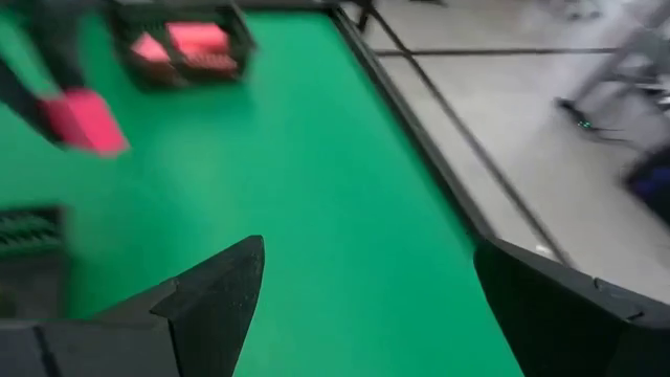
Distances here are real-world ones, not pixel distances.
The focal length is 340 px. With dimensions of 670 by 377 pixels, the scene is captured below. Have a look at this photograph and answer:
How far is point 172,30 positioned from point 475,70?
7.545ft

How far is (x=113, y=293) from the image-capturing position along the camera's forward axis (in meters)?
0.264

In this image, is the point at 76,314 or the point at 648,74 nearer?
the point at 76,314

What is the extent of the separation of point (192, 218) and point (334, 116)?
21.8 centimetres

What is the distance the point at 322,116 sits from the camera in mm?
436

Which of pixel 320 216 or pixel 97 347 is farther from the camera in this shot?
pixel 320 216

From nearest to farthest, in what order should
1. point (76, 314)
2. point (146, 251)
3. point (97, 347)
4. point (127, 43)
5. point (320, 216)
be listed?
point (97, 347), point (76, 314), point (146, 251), point (320, 216), point (127, 43)

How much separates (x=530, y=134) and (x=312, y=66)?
195.8cm

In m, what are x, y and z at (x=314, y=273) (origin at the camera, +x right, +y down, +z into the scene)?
(-0.021, 0.076, 0.312)

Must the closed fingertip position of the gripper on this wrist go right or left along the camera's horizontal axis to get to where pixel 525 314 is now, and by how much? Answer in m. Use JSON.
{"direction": "right", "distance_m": 0.035}

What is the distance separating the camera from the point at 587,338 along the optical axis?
6.5 centimetres

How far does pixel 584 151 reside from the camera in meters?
2.081

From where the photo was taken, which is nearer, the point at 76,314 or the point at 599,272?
the point at 76,314

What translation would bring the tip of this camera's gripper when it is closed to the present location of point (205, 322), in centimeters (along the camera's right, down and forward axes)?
(-3.8, 0.9, -3.9)

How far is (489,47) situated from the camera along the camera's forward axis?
2.571 meters

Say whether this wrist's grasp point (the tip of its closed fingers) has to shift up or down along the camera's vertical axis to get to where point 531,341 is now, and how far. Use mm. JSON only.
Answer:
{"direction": "down", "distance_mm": 18}

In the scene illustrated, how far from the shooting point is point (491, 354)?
12.11 inches

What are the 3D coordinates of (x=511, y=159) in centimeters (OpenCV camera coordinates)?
(94.5, -17.1, 184.9)

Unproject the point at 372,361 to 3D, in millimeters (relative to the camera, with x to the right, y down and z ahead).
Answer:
(28, 141, 280)

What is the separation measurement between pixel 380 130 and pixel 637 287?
1778mm

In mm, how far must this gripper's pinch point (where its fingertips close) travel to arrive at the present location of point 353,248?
231

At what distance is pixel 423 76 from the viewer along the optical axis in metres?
2.127

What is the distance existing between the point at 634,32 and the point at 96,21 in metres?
2.707

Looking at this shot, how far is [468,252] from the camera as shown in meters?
0.366

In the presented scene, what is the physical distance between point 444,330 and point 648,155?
2.237 meters

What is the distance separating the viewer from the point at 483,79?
2.272 m

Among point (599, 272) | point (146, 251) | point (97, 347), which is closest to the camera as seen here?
point (97, 347)
